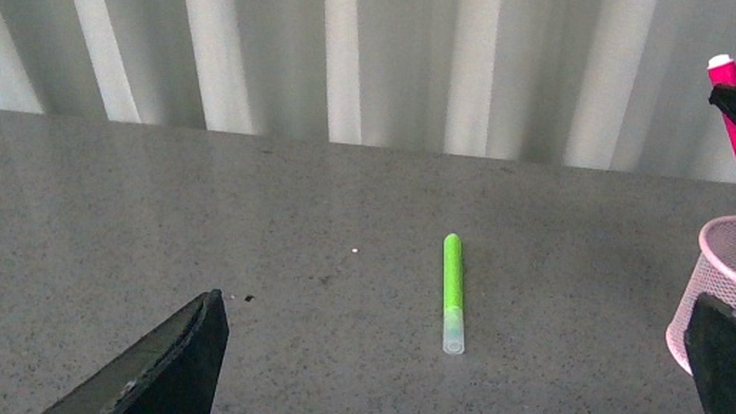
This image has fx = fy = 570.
Prompt: In this image, is the pink pen at 722,69 less than 0.44 metres from the tips of the fingers?
[a] No
[b] Yes
Response: b

